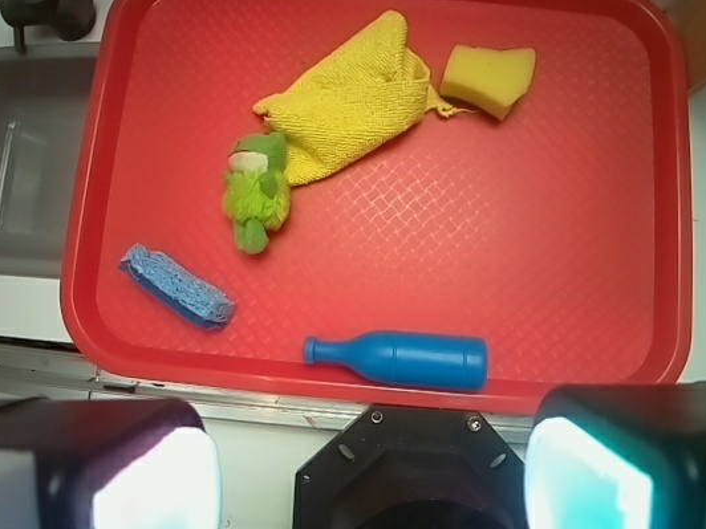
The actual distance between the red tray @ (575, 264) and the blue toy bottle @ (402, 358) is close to 14 cm.
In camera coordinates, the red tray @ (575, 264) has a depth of 29 cm.
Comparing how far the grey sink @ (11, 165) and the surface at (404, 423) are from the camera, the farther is the grey sink @ (11, 165).
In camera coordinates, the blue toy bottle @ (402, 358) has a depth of 26 cm.
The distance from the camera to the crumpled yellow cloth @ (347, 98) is 29 cm.
